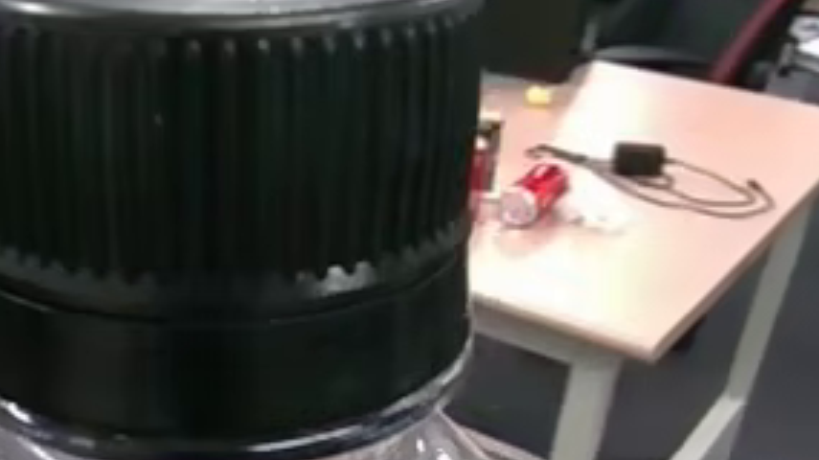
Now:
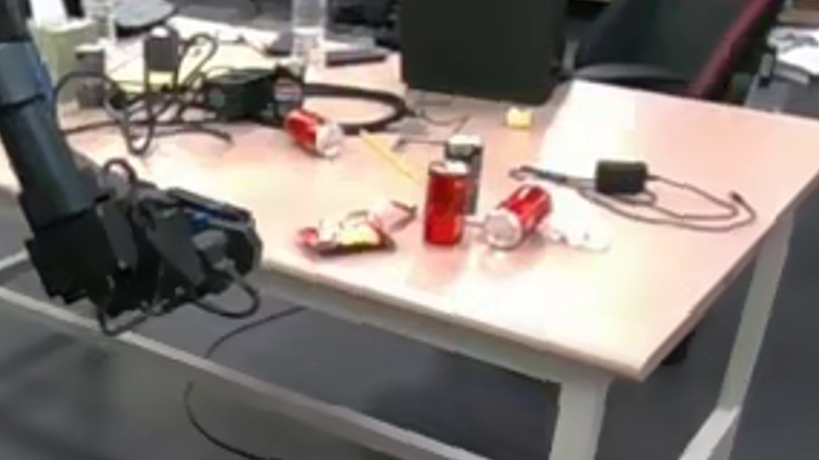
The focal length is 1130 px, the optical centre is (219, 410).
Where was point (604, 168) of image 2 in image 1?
[622, 149]
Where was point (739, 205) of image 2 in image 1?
[757, 192]
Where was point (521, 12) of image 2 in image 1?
out of view
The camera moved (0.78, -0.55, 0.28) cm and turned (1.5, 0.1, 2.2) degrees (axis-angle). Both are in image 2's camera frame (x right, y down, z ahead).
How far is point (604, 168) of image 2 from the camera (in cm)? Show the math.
In image 1: (622, 149)
Lens distortion: small
Without the rotation = (622, 149) rotated by (-1.5, -0.1, -2.2) degrees = (608, 165)
Shift in x = 608 - 604 = 4 px, too small to triangulate
Depth: about 162.6 cm
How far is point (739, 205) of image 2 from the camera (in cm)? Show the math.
In image 1: (757, 192)
Lens distortion: small
Without the rotation = (757, 192) rotated by (-1.5, -0.1, -2.2) degrees = (744, 202)
Shift in x = 744 - 739 = 5 px, too small to triangulate
Depth: about 156.6 cm
